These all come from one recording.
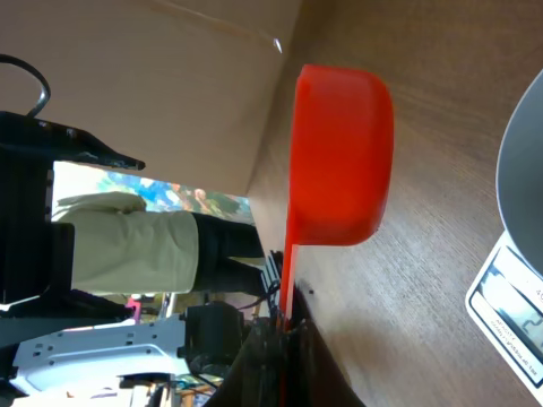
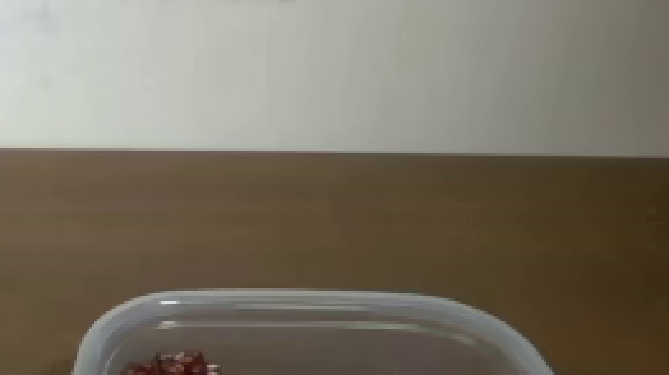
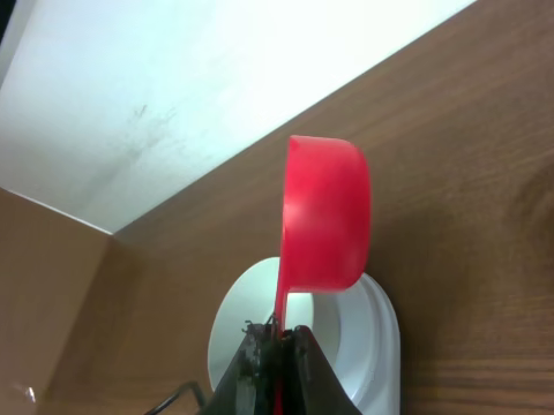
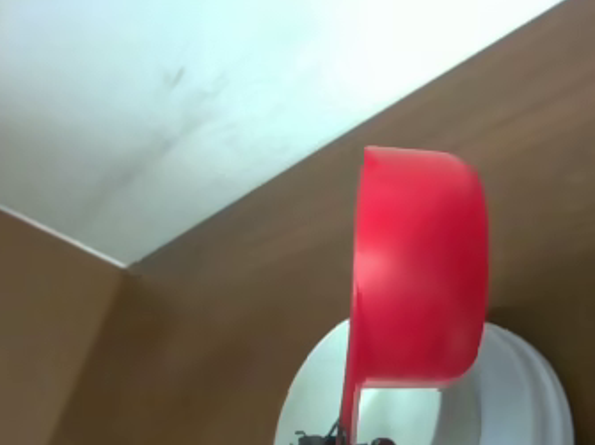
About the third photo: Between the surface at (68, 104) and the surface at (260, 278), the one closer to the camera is the surface at (260, 278).
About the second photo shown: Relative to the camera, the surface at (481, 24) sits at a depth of 62.5 cm.
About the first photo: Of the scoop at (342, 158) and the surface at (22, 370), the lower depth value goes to the scoop at (342, 158).
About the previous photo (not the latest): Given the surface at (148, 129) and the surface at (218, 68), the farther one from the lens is the surface at (148, 129).
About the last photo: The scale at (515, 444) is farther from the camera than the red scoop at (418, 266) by 15.3 cm.
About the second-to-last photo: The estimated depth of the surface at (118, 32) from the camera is 53.7 cm.
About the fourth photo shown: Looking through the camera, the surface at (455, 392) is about 26.4 cm away.
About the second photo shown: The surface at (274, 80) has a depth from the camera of 61.5 cm.
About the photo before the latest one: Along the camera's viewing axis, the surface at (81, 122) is 70.3 cm out.
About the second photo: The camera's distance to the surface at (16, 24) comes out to 56.2 cm.
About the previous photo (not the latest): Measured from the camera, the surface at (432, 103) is 39.3 cm away.
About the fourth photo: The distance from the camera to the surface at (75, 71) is 71.5 cm.
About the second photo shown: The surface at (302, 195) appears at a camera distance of 57.5 cm.
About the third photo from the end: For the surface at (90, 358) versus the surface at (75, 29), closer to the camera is the surface at (90, 358).
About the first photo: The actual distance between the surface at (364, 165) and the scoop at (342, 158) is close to 0.7 cm.
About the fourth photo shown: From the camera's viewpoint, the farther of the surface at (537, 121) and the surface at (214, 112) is the surface at (214, 112).
